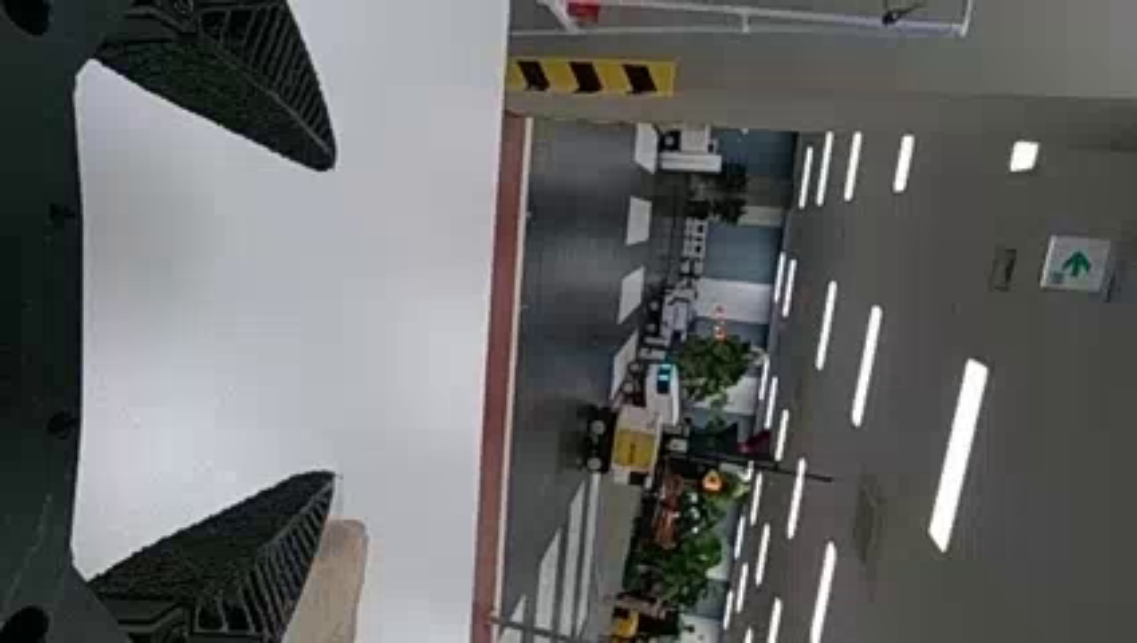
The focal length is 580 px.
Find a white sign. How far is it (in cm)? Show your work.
Location: (1098, 247)
Opposite edges: (1074, 291), (1079, 238)
Size in pixels = sqrt((1079 - 1074)^2 + (291 - 238)^2) = 53 px
Real size: about 22.9 cm
Depth = focal length * real size / size in pixels = 580 * 22.9 / 53 = 250.6 cm
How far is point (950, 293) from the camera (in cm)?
414.6
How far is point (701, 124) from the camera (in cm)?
255.3
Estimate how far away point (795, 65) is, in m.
1.815
